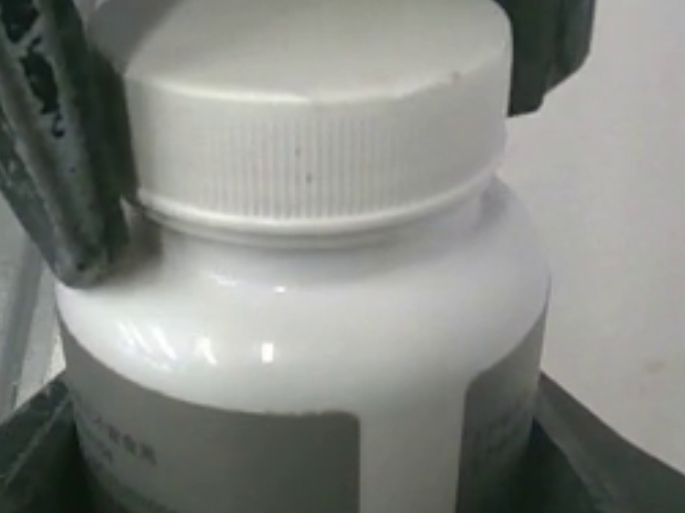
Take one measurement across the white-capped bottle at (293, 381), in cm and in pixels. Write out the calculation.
Actual size ~ 4.5 cm
Opposite edges: (70, 358), (529, 407)
Size in pixels = sqrt((529 - 70)**2 + (407 - 358)**2) = 462 px
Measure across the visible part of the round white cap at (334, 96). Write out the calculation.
Actual size ~ 3.3 cm
Opposite edges: (124, 96), (506, 96)
Size in pixels = 506 - 124 = 382 px
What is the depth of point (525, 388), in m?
0.105
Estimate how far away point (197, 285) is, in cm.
9.2
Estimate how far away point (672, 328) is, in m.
0.312
